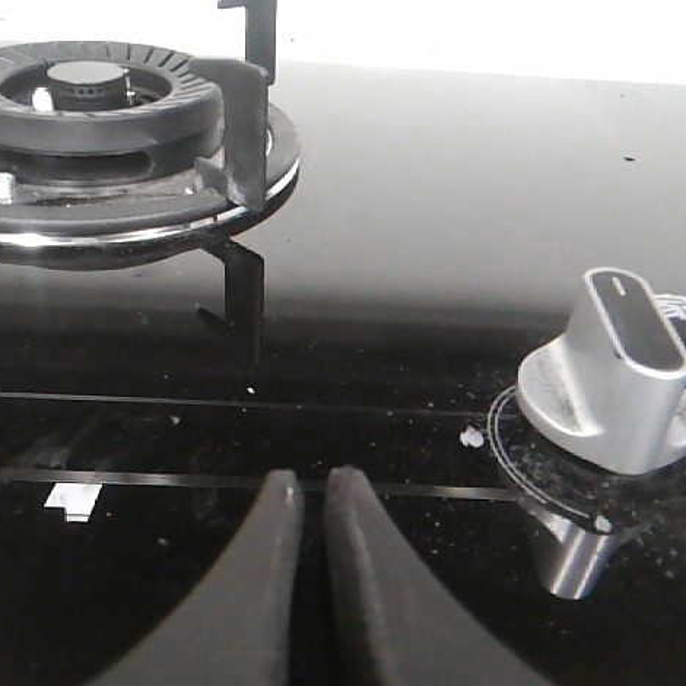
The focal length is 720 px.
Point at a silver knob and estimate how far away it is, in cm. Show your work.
Position in the image: (603, 391)
Edges: (572, 452), (666, 320)
Size in pixels = √((666 - 572)² + (452 - 320)²) = 162 px
Real size ≈ 3.6 cm
Depth = focal length × real size / size in pixels = 720 × 3.6 / 162 = 16.0 cm
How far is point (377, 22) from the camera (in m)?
0.550
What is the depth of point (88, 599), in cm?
14.0
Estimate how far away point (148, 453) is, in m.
0.174
